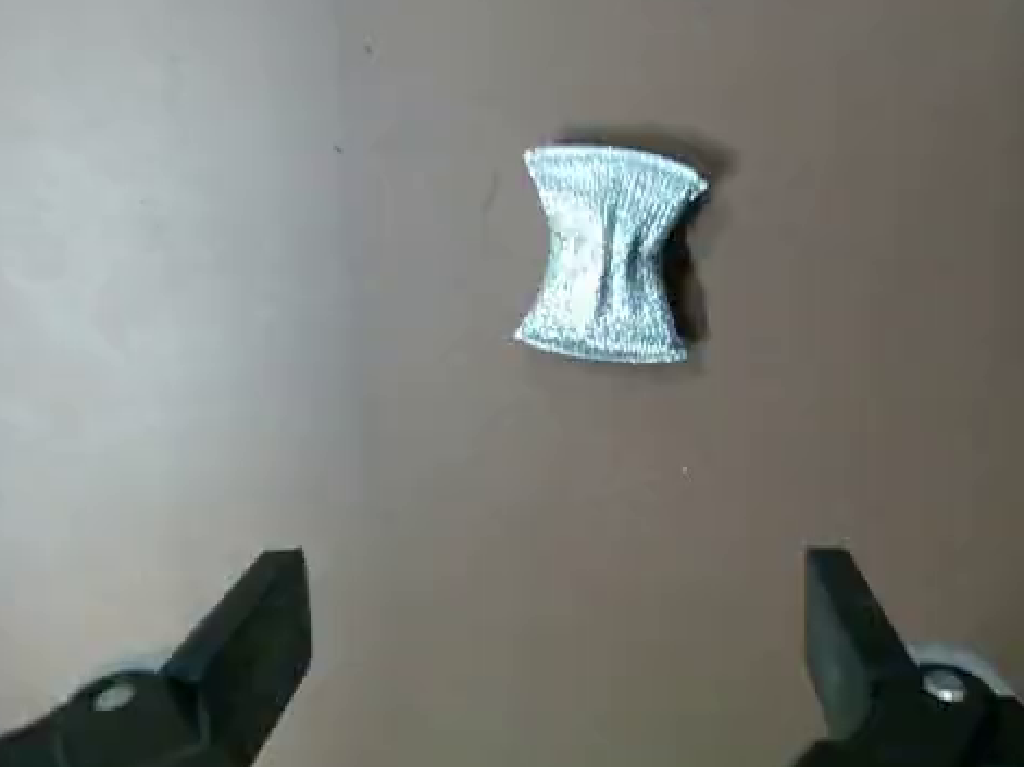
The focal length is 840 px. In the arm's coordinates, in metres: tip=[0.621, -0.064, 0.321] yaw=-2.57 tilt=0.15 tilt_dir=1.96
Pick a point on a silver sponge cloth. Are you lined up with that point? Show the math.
Silver sponge cloth: pixel (609, 257)
Going straight down, the gripper lands at: (610, 220)
Gap right in the image: about 0.000 m
Gap up in the image: about -0.020 m
Image right, in the arm's axes = (cos(yaw), sin(yaw)) = (cos(-2.57), sin(-2.57)) = (-0.841, -0.541)
Image up, in the arm's axes = (-sin(yaw), cos(yaw)) = (0.541, -0.841)
Move = gap right * image right + gap up * image up = 0.000 * (-0.841, -0.541) + (-0.020) * (0.541, -0.841) = (-0.011, 0.017) m
New position = tip + move = (0.621, -0.064) + (-0.011, 0.017) = (0.610, -0.047) m
Length of the move = sqrt((-0.011)^2 + 0.017^2) = 0.02025 m
Lined up (within 0.02 m)? 0.02025 >= 0.02, so no
